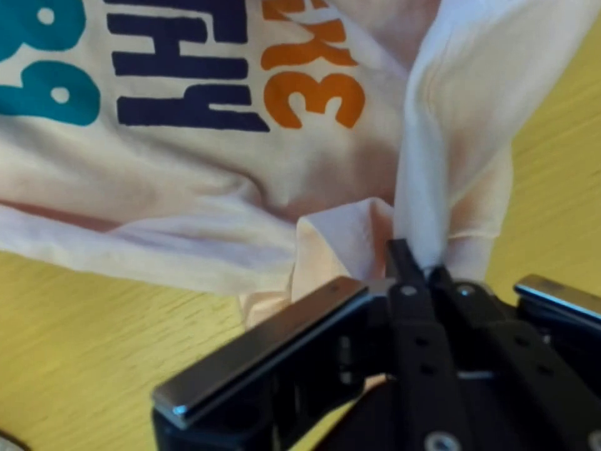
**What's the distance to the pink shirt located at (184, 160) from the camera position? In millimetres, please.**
192

